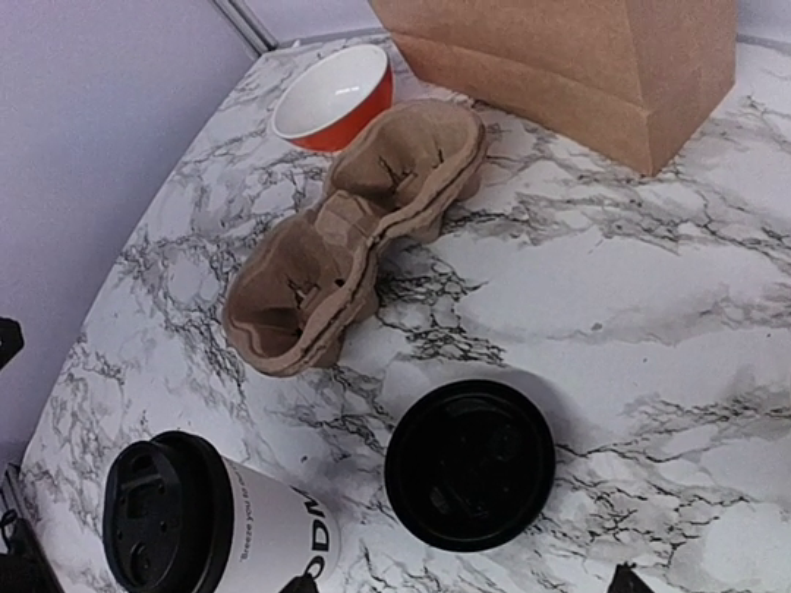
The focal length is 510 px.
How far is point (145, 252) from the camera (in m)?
0.516
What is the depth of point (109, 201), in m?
0.554
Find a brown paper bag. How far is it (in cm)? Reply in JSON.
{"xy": [623, 76], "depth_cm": 23.2}
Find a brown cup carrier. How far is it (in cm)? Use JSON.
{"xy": [303, 286], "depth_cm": 34.9}
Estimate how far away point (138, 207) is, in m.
0.595
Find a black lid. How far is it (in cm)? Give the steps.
Pixel: (470, 461)
Opposite edges: (470, 381), (470, 551)
Apparent span = 551 - 381 = 170 px
True span ≈ 8.8 cm
Distance = focal length * true span / apparent span = 510 * 8.8 / 170 = 26.4 cm
